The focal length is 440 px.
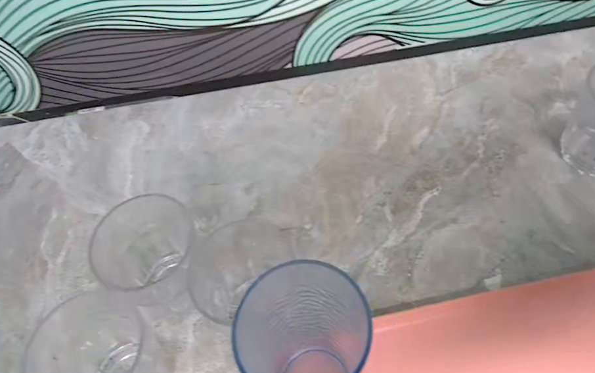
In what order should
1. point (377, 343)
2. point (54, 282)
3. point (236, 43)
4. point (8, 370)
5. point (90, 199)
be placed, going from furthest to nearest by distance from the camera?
point (236, 43), point (90, 199), point (54, 282), point (8, 370), point (377, 343)

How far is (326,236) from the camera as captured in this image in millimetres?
451

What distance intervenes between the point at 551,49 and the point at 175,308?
55.4 centimetres

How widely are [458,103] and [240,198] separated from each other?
285 millimetres

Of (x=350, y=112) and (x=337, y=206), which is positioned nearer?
(x=337, y=206)

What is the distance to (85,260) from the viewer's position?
46.6 centimetres

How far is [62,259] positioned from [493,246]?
17.20 inches

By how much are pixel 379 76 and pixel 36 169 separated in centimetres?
42.4

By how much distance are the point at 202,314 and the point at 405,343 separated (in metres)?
0.189

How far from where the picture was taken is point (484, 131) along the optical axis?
1.661ft

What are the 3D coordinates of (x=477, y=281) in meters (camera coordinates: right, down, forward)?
(0.173, 0.086, 0.408)

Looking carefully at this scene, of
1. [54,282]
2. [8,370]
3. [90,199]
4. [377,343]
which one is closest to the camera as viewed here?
[377,343]

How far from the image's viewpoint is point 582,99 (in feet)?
1.608

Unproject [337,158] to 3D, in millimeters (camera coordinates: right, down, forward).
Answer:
(48, -28, 505)

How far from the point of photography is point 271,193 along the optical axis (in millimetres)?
487

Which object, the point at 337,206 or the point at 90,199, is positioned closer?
the point at 337,206

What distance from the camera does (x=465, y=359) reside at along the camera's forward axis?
368mm

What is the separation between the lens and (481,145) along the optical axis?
49.7cm

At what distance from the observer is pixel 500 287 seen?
40.2 cm

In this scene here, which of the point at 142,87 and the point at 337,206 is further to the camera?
the point at 142,87

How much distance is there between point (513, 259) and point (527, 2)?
0.374 m

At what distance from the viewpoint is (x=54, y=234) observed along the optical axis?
0.486 metres

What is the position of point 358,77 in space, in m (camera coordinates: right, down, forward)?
(0.081, -0.129, 0.572)
